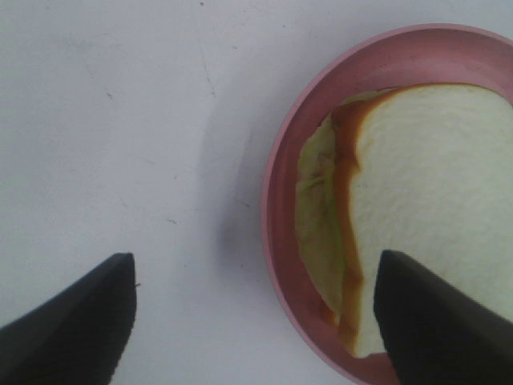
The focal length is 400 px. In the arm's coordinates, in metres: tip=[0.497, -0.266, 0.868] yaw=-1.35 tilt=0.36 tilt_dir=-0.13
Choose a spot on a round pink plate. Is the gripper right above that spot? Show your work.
Round pink plate: at (426, 52)
Going straight down, the gripper lands at: (226, 223)
Offset right in the image ~ 0.110 m
Offset up in the image ~ 0.098 m
Image right, in the arm's axes = (cos(yaw), sin(yaw)) = (cos(-1.35), sin(-1.35)) = (0.219, -0.976)
Image up, in the arm's axes = (-sin(yaw), cos(yaw)) = (0.976, 0.219)
Move = offset right * image right + offset up * image up = 0.110 * (0.219, -0.976) + 0.098 * (0.976, 0.219) = (0.120, -0.086) m
Goal = tip + move = (0.497, -0.266) + (0.120, -0.086) = (0.617, -0.352) m
Length of the move = sqrt(0.120**2 + (-0.086)**2) = 0.148 m
Lined up (within 0.02 m)? 0.148 >= 0.02, so no
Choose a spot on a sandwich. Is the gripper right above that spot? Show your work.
Sandwich: at (403, 170)
Going straight down, the gripper lands at: (226, 223)
Offset right in the image ~ 0.083 m
Offset up in the image ~ 0.033 m
Image right, in the arm's axes = (cos(yaw), sin(yaw)) = (cos(-1.35), sin(-1.35)) = (0.219, -0.976)
Image up, in the arm's axes = (-sin(yaw), cos(yaw)) = (0.976, 0.219)
Move = offset right * image right + offset up * image up = 0.083 * (0.219, -0.976) + 0.033 * (0.976, 0.219) = (0.050, -0.074) m
Goal = tip + move = (0.497, -0.266) + (0.050, -0.074) = (0.547, -0.340) m
Length of the move = sqrt(0.050**2 + (-0.074)**2) = 0.089 m
Lined up (within 0.02 m)? 0.089 >= 0.02, so no
